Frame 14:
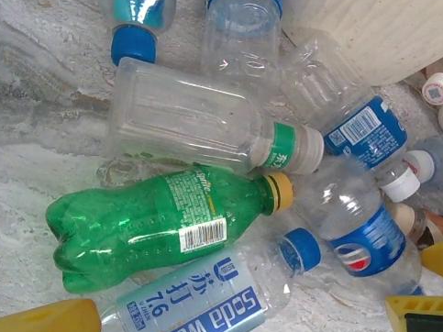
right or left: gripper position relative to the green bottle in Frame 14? Right.
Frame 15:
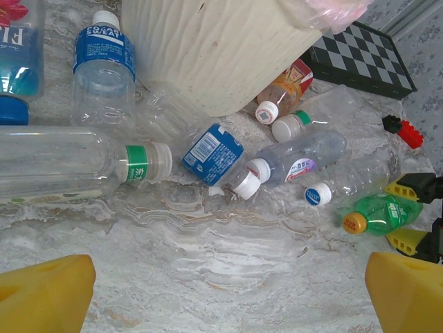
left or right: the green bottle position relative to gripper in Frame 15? Right.
